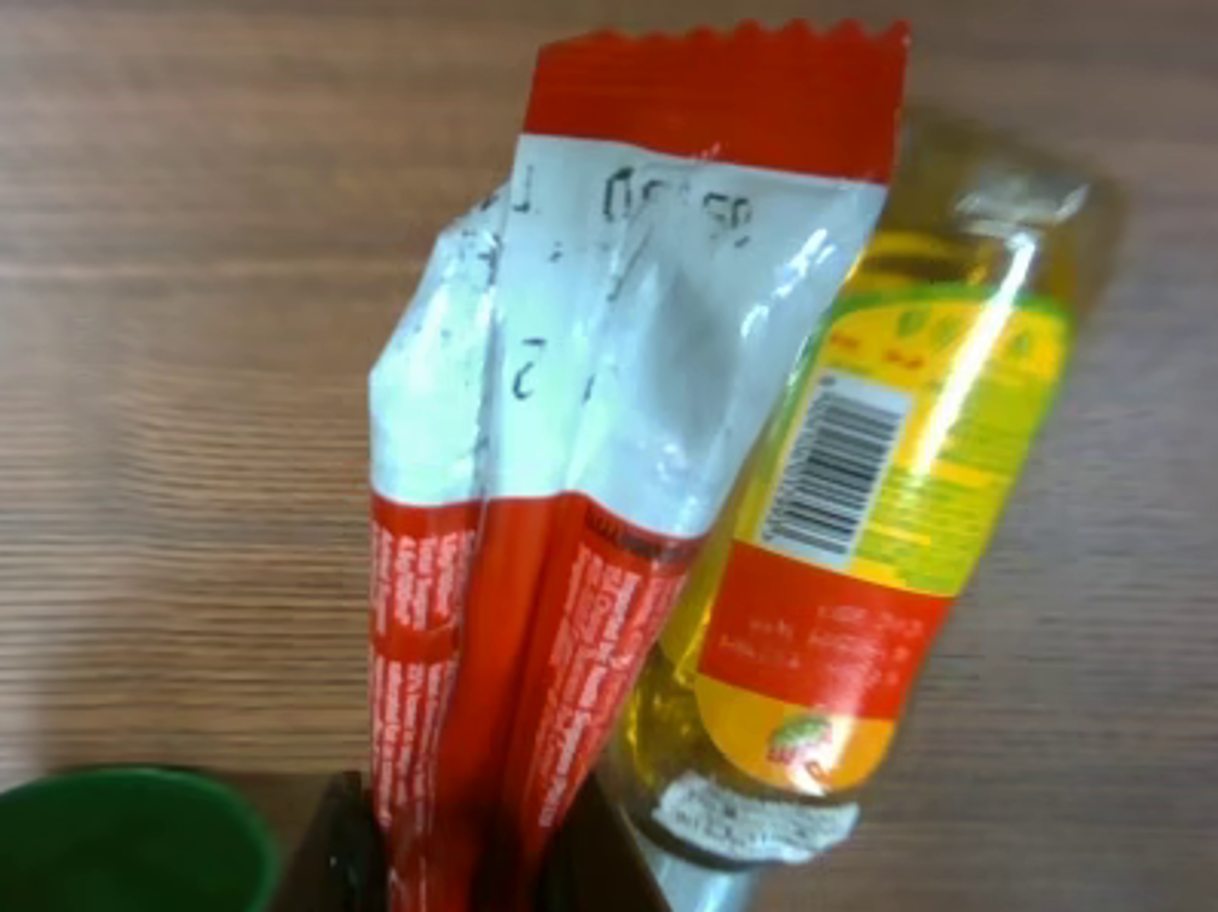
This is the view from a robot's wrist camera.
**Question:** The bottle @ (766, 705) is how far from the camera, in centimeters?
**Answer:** 17.5 cm.

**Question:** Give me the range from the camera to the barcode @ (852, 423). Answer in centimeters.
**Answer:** 16.3 cm.

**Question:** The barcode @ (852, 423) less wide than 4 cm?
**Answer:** Yes.

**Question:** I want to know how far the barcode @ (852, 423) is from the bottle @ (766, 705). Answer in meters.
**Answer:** 0.052 m.

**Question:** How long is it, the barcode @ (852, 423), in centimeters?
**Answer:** 3.0 cm.

